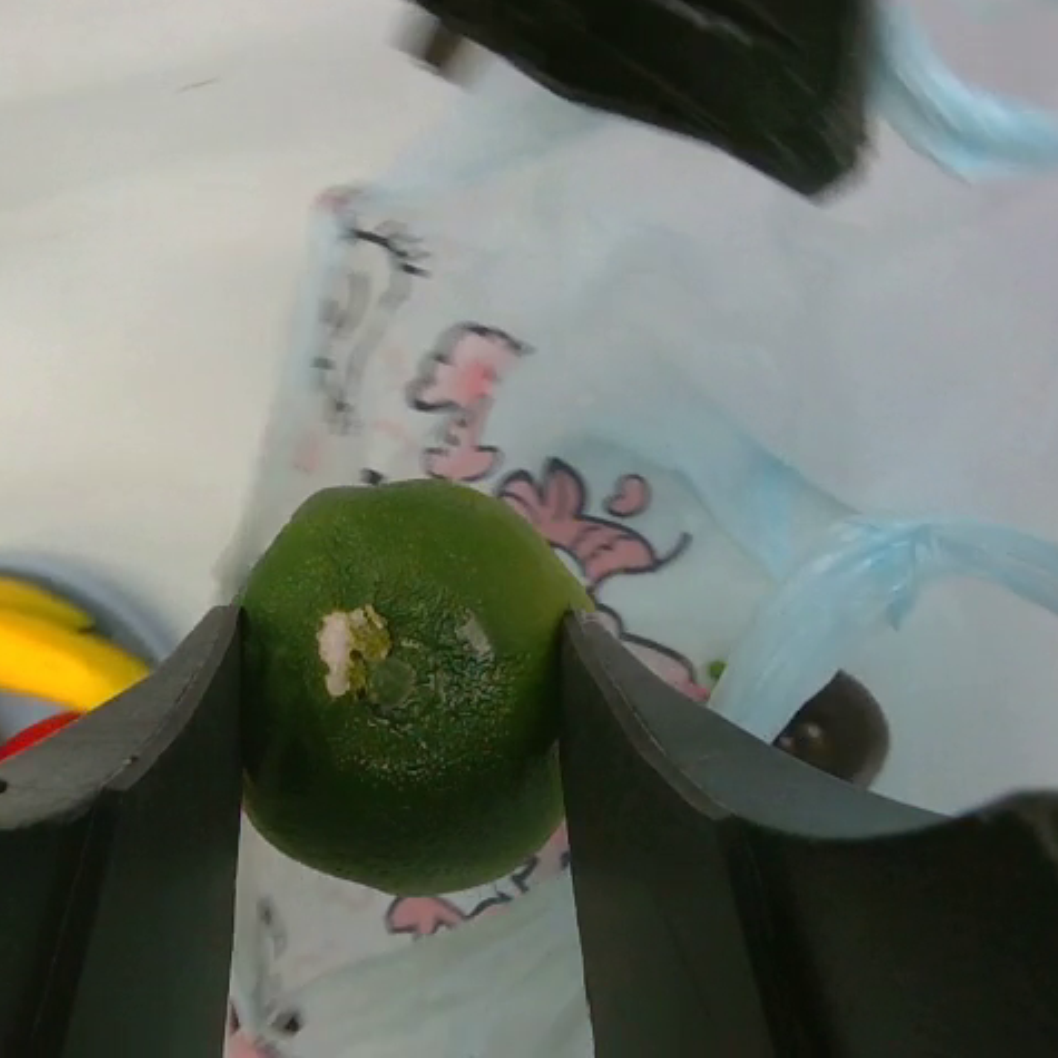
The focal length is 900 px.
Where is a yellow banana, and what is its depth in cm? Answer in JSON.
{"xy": [14, 651], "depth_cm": 31.4}
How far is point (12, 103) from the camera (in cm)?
47.0
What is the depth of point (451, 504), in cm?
14.7
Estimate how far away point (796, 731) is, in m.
0.357
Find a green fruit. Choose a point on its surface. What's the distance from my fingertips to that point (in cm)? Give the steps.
Where the fingertips would meet: at (411, 621), depth ≈ 14.9 cm
Green fruit: at (404, 606), depth ≈ 13.2 cm
Ahead = object depth - fingertip depth = 13.2 - 14.9 = -1.7 cm
Right of the fingertips ≈ -0.1 cm
Down from the fingertips ≈ -0.4 cm
Distance = sqrt(ahead^2 + right^2 + down^2) = sqrt((-1.7)^2 + (-0.1)^2 + (-0.4)^2) = 1.7 cm
